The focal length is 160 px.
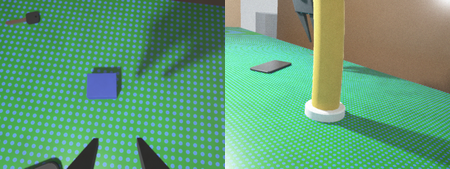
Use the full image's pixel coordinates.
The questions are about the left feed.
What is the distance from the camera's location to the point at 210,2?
2.130 feet

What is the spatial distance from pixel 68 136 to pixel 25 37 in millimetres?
174

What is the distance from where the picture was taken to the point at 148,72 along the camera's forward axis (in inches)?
9.34

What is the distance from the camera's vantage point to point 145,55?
9.66 inches

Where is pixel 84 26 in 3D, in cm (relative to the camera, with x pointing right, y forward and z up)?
(-4.7, 26.4, 9.7)

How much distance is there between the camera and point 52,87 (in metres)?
0.236

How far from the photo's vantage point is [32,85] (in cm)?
23.8

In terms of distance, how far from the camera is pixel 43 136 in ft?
0.713

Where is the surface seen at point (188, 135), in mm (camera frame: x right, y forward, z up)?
(104, 210, -70)

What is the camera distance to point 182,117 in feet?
0.712

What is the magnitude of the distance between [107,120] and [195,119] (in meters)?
0.125

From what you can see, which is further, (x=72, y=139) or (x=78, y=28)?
(x=78, y=28)

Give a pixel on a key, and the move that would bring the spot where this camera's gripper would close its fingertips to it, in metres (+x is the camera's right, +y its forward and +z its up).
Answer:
(28,18), offset (-0.143, 0.146, 0.151)

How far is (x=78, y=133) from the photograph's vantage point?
21.7 cm

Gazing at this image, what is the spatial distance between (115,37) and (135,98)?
4.15 inches

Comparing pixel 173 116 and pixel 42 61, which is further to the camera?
pixel 42 61

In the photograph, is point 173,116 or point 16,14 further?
point 16,14

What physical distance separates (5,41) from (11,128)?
0.455 feet

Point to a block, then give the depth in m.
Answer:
(102,86), 0.214 m
